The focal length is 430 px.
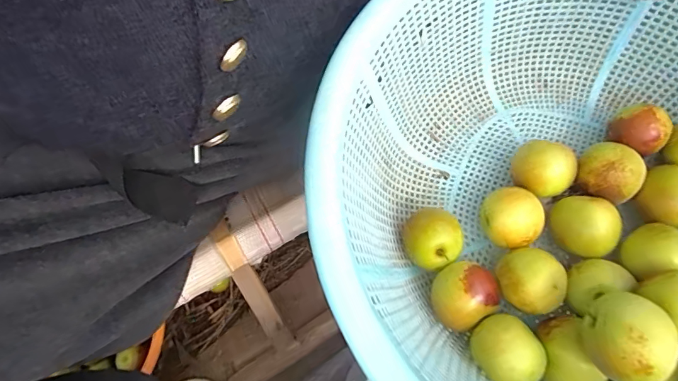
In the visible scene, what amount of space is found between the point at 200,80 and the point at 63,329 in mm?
213

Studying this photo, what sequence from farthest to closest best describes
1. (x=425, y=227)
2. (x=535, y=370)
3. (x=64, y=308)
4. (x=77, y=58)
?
(x=64, y=308), (x=425, y=227), (x=535, y=370), (x=77, y=58)

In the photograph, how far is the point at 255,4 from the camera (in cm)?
19.3

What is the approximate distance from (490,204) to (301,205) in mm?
225

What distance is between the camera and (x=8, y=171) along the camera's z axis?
0.275 m

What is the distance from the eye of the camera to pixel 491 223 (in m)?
0.228

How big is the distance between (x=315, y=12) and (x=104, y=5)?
10.0 centimetres

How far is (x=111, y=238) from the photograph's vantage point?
1.021 ft

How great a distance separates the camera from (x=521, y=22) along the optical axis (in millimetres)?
253

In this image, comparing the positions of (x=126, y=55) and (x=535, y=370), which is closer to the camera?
(x=126, y=55)

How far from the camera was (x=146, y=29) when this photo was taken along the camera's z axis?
6.50 inches

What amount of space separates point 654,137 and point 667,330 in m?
0.115

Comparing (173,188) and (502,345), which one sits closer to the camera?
(502,345)

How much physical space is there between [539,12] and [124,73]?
0.748ft

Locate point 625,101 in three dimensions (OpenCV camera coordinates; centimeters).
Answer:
(18.7, -5.8, 26.5)

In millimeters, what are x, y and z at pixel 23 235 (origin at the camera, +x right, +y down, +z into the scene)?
(-185, 26, 265)

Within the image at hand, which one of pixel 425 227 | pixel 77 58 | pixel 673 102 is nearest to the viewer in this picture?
pixel 77 58

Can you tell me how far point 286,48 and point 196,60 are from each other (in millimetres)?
50

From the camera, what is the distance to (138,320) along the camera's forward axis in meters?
0.364

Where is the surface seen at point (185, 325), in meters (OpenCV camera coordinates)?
(-0.228, 0.201, 0.665)

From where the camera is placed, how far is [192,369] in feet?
2.030

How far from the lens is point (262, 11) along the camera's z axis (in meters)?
0.198
